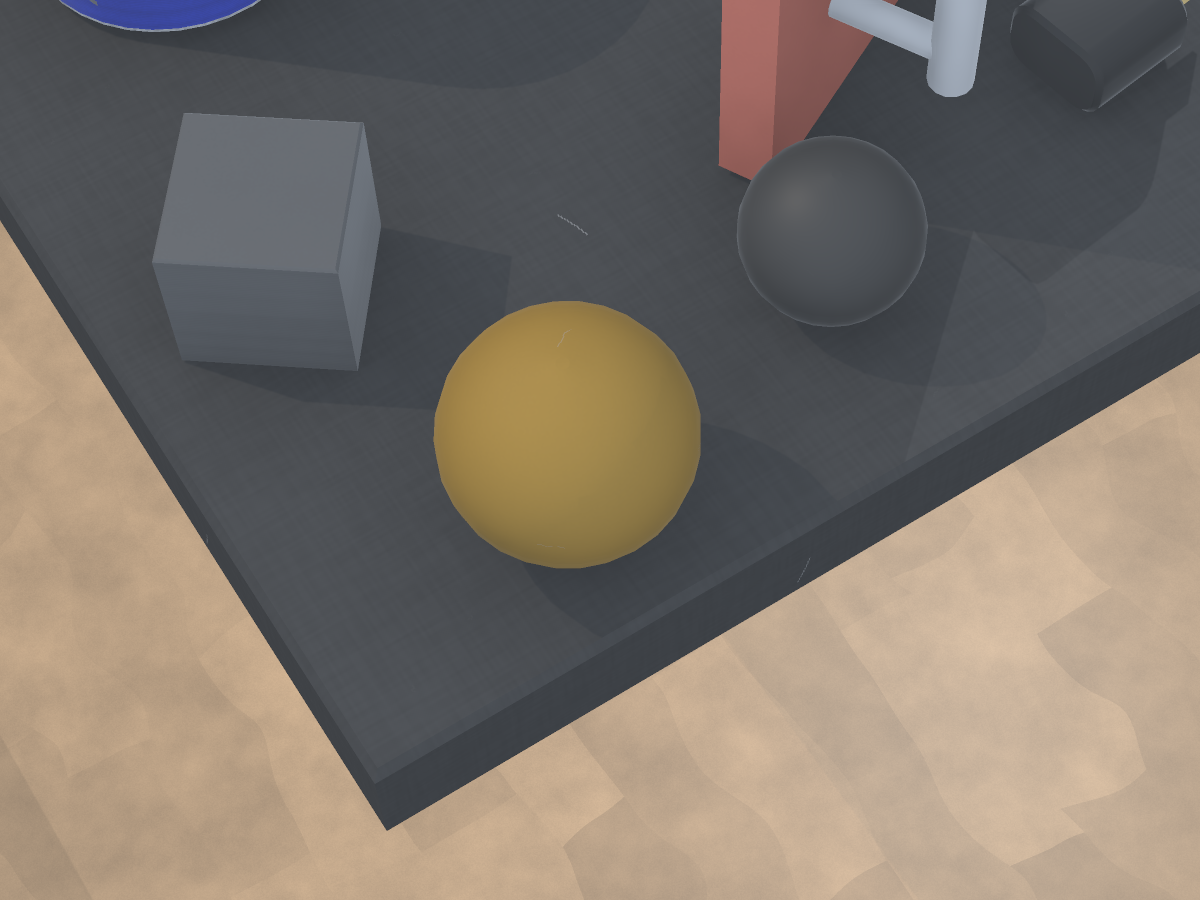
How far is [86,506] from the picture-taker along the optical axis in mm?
1609

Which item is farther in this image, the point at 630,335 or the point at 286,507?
the point at 286,507

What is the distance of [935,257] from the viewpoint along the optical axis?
606 mm

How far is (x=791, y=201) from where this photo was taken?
56.6 cm

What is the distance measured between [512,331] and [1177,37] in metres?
0.194

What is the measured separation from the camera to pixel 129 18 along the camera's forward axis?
0.638 m

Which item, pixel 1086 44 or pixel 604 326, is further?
pixel 1086 44

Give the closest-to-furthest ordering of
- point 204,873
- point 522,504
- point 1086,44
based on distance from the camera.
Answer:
point 522,504 → point 1086,44 → point 204,873

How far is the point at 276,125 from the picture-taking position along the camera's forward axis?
579 millimetres

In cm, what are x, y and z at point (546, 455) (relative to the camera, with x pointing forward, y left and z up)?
(52.3, 1.1, -0.1)

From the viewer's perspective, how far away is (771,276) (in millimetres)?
573

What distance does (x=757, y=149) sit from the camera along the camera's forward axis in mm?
603

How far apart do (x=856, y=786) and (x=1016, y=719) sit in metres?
0.104

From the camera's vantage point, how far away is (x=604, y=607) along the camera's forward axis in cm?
56.2

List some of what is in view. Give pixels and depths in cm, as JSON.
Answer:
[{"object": "block", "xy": [269, 241], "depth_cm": 56.3}]

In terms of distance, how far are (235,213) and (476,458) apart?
85 mm

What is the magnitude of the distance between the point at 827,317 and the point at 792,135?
0.184 feet

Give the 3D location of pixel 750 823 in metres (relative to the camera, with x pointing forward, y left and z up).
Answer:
(1.491, -0.086, -0.215)
